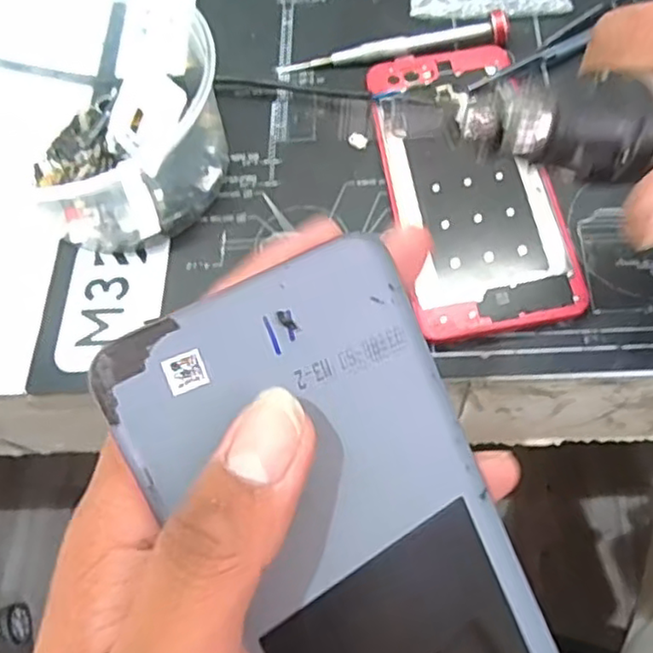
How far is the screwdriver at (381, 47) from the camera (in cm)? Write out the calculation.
Edges: (275, 69), (508, 38)
Actual size across the view ≈ 12.2 cm
Size in the image = √((508 - 275)² + (69 - 38)²) = 235 px
Focal length ≈ 660 px
Depth = focal length · actual size / size in the image = 660 · 12.2 / 235 = 34.3 cm
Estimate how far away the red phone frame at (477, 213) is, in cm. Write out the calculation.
Edges: (442, 51), (509, 331)
Actual size across the view ≈ 13.5 cm
Size in the image = √((509 - 442)² + (331 - 51)²) = 288 px
Depth = focal length · actual size / size in the image = 660 · 13.5 / 288 = 30.9 cm
